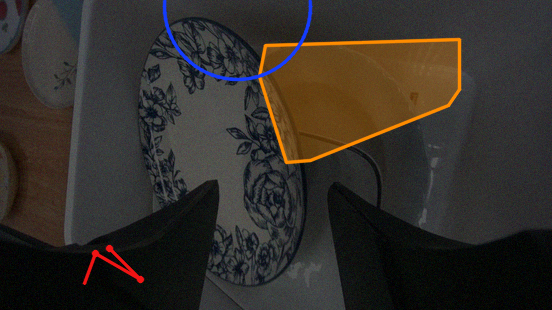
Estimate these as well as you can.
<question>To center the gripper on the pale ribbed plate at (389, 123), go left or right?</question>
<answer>right</answer>
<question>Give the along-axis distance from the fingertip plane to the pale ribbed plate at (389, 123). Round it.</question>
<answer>3 inches</answer>
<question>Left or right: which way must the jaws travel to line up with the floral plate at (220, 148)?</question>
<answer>left</answer>
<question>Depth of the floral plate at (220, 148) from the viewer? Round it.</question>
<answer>9 inches</answer>
